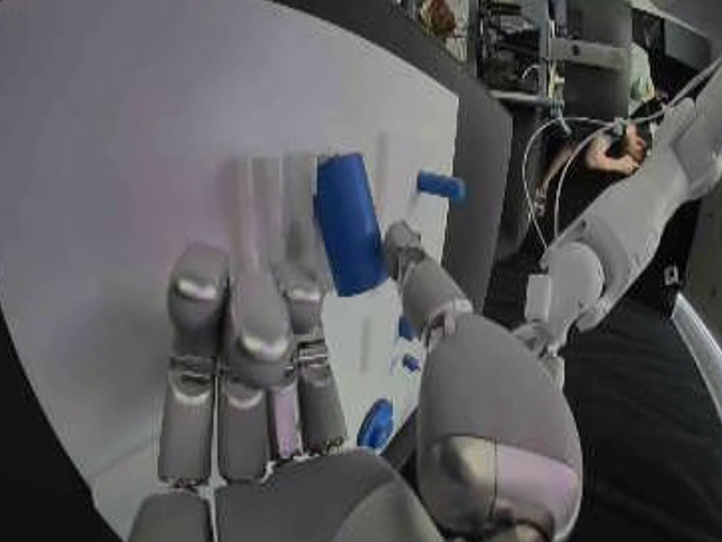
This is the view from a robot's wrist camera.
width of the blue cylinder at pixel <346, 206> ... 0.030 meters.
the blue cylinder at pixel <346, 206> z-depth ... 0.136 meters.
